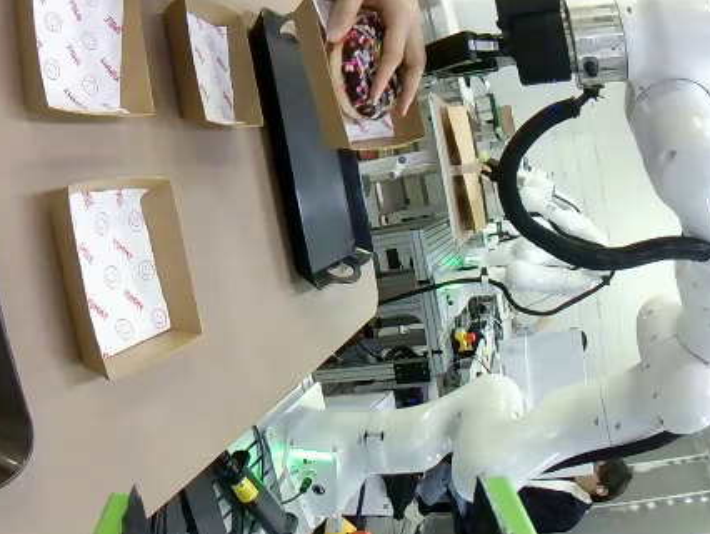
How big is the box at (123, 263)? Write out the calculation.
Real span ~ 15.6 cm
Endpoints: (107, 181), (144, 368)
Apparent span = sqrt((144 - 107)**2 + (368 - 181)**2) = 191 px
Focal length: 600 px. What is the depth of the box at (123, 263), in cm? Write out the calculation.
Distance from the camera = focal length * real span / apparent span = 600 * 15.6 / 191 = 49.0 cm
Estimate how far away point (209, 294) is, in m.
0.60
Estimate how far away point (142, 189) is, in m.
0.51
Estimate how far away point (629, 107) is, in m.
0.51
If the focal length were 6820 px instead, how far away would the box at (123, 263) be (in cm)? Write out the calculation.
Distance from the camera = focal length * real span / apparent span = 6820 * 15.6 / 191 = 557.0 cm
